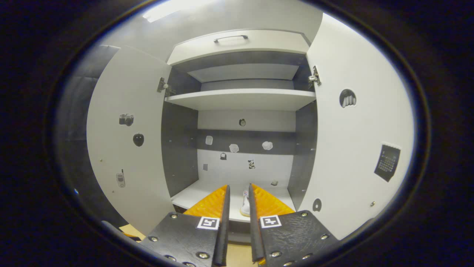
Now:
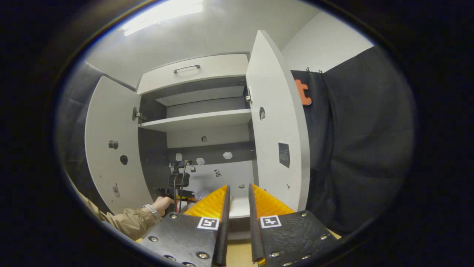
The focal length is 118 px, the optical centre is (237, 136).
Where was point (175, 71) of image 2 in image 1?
[216, 40]
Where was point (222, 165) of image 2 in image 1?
[257, 156]
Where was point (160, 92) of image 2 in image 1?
[195, 63]
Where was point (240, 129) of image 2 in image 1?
[287, 117]
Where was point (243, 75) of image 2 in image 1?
[302, 53]
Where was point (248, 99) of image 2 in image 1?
[312, 79]
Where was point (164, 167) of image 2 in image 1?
[190, 150]
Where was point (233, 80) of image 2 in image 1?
[286, 57]
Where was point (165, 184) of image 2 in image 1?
[188, 172]
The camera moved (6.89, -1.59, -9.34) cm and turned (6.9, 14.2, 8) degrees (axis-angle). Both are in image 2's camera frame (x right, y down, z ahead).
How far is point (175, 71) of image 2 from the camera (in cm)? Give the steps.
In image 1: (216, 40)
Lens distortion: too large to triangulate
Depth ≈ 39.1 cm
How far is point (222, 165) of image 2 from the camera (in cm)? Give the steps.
In image 1: (257, 156)
Lens distortion: too large to triangulate
Depth ≈ 64.5 cm
